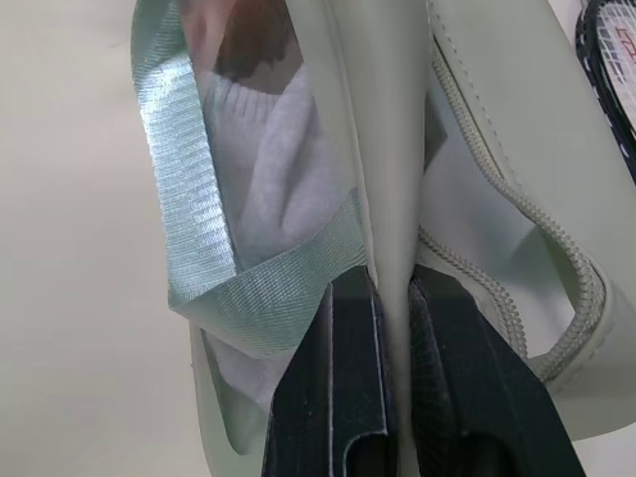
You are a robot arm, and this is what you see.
<question>In terms of distance to the camera, which is greater: the surface at (48, 39) or the surface at (316, 354)?</question>
<answer>The surface at (48, 39)</answer>
